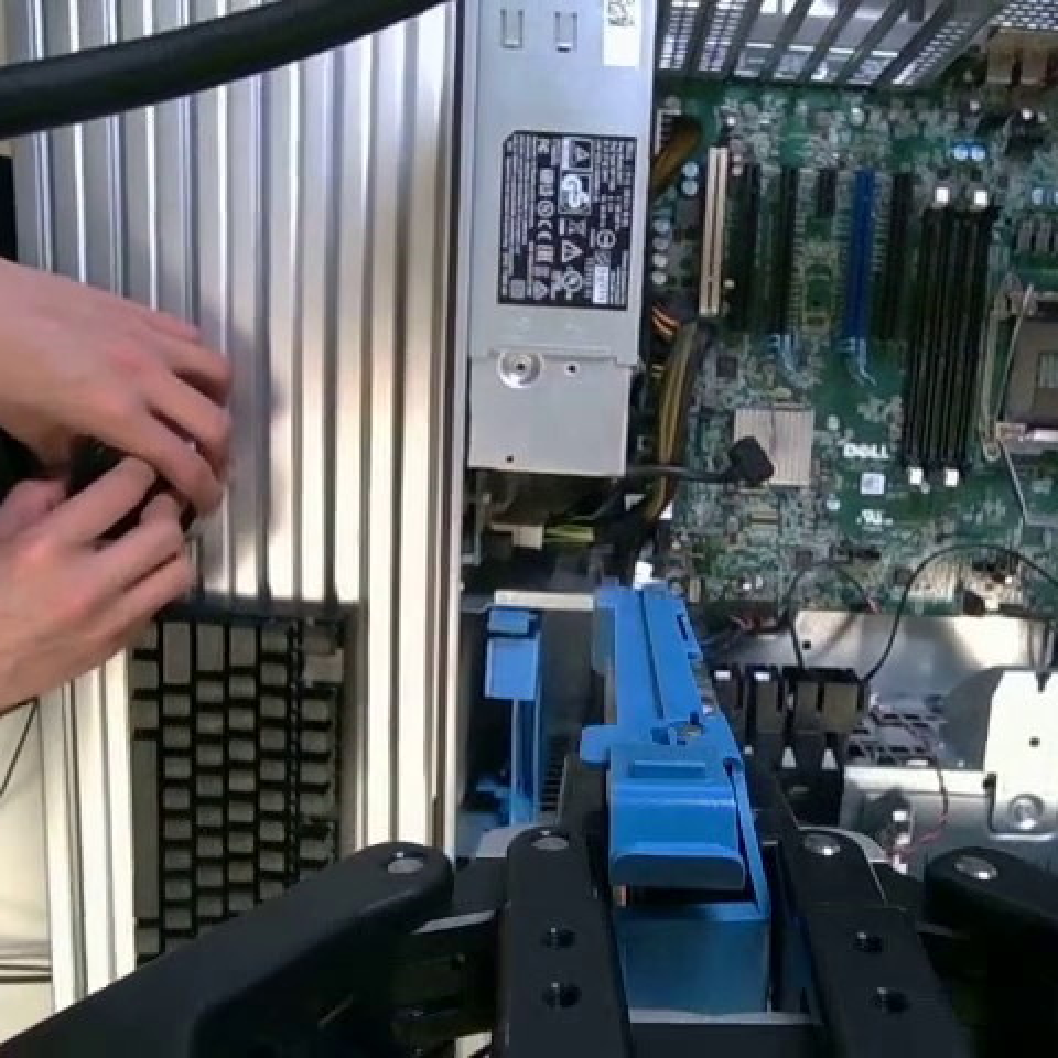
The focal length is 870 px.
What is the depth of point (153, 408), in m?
0.45
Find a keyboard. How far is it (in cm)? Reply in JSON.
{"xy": [236, 772], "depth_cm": 50.6}
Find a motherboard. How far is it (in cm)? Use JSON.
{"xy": [931, 331], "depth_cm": 48.3}
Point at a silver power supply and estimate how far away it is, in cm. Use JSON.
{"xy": [545, 265], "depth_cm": 33.2}
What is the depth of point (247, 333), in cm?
49.9
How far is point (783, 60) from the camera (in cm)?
43.6
